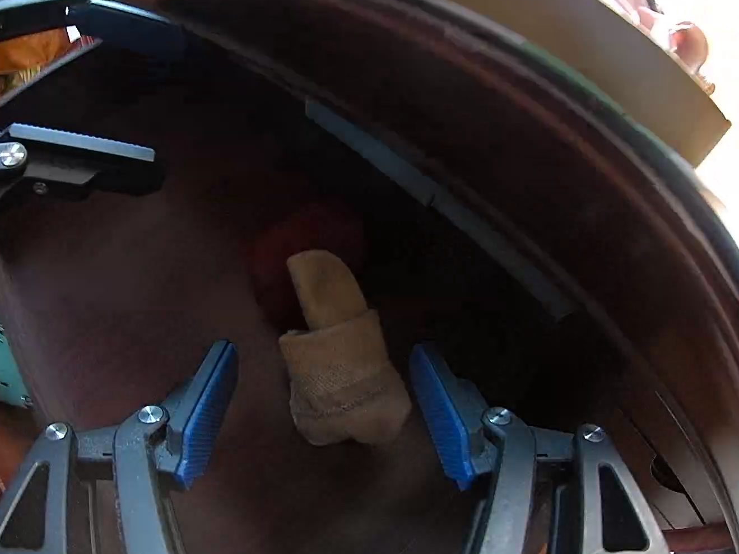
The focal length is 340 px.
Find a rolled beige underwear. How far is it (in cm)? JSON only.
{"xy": [344, 364], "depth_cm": 13.2}
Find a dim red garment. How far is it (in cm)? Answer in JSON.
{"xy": [312, 236], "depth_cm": 17.4}
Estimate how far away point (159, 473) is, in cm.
6.1
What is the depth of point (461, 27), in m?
0.081
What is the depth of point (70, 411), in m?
0.141
